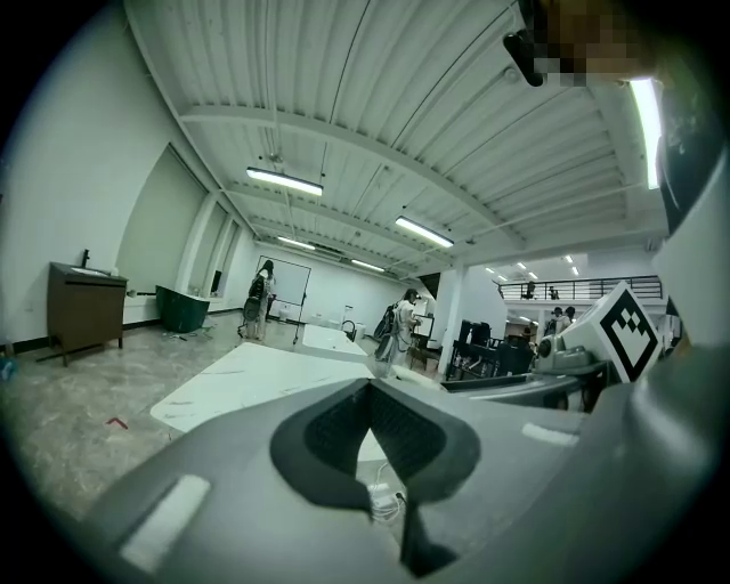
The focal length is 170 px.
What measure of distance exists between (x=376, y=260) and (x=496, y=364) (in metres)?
11.19

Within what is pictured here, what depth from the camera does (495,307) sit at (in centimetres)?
1349.2

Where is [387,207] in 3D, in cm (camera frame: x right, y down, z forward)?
(109.7, -445.2, 869.0)

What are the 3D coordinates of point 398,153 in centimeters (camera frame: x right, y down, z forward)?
(111.9, -480.5, 508.1)

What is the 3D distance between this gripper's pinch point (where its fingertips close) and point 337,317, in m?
14.30

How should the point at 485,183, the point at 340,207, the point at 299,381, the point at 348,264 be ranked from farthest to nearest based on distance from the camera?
the point at 348,264, the point at 340,207, the point at 485,183, the point at 299,381

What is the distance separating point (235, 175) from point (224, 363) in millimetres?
10750

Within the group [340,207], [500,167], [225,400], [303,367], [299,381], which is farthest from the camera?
[340,207]

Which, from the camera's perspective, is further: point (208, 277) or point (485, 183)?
point (208, 277)

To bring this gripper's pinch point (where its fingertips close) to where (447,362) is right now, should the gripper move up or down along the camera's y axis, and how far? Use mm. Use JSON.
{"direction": "down", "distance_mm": 4839}

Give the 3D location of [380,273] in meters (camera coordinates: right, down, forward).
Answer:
(1.179, -1.444, 14.802)

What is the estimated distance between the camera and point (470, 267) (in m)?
12.38

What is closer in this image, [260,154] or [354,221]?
[260,154]

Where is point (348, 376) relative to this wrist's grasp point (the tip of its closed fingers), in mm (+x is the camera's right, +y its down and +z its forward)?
(-279, 1239, 2271)

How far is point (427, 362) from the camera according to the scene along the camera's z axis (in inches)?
448.21

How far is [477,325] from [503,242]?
6.49m

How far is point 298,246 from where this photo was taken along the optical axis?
45.763ft

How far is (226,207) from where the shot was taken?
9240mm

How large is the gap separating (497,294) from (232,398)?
1820.1 cm

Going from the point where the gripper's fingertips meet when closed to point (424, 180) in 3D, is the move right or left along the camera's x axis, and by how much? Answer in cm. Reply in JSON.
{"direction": "right", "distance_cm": 211.4}

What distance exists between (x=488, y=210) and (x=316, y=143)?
778.6cm

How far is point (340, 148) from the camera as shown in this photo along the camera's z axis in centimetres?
545.0

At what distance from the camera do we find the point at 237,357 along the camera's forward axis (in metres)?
1.92

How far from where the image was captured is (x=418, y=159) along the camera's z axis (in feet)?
17.23

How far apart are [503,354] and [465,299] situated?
5.81 metres

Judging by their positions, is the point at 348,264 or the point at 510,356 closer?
the point at 510,356

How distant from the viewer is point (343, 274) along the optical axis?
46.717ft
